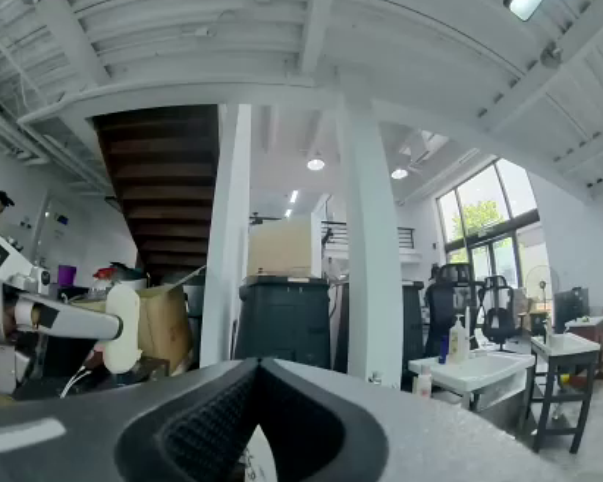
The point at (446, 364) nearer to the lens than the point at (59, 327)? Yes or no? no
Tell me how far it is between the point at (59, 327) and the point at (94, 167). Use m. Roughly is fine. Use a full sentence. The Euclidean distance from the point at (59, 327) to the point at (94, 167) measures 3.42 m.
In terms of distance to the camera, which is greater: the point at (270, 199) or the point at (79, 91)? Use a full sentence. In this photo, of the point at (270, 199) and the point at (79, 91), the more distant one is the point at (270, 199).
What depth does the camera see the point at (336, 315) at? Use m. Roughly is fine. Use a full sentence. The point at (336, 315) appears at a camera distance of 1.68 m.
Which sits in front relative to the camera, the point at (187, 349) or the point at (94, 167)? Use a full sentence. Of the point at (94, 167) and the point at (187, 349), the one nearer the lens is the point at (187, 349).
